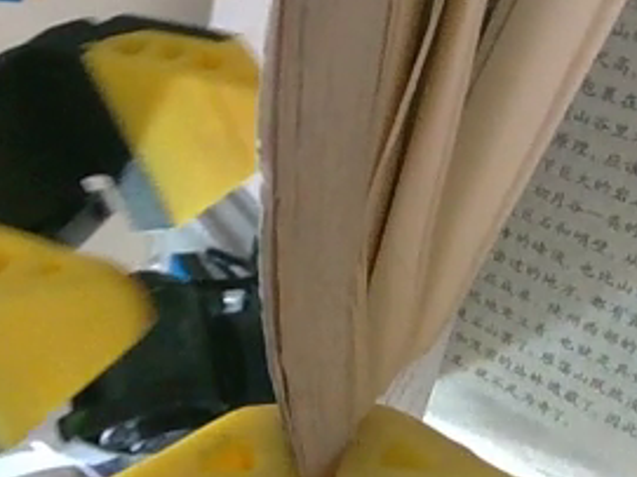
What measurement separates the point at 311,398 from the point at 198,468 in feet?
0.04

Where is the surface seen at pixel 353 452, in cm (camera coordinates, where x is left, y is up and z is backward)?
(-0.3, -1.9, -8.4)

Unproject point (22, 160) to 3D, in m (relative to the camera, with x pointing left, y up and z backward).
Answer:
(0.081, 0.021, -0.250)

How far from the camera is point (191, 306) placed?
487 mm

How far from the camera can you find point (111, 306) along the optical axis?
0.17 metres

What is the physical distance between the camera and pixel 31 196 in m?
0.25

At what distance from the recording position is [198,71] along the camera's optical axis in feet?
0.77

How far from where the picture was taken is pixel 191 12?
2.420ft

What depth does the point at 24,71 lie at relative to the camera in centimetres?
25.0

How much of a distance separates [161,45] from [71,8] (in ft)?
1.60

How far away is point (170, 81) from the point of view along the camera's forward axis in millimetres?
237

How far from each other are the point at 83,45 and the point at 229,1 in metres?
0.42

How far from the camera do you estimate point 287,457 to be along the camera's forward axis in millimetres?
83

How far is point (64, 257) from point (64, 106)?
0.313 ft

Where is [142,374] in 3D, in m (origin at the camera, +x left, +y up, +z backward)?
(0.087, -0.066, -0.465)

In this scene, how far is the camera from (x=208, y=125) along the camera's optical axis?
239 mm
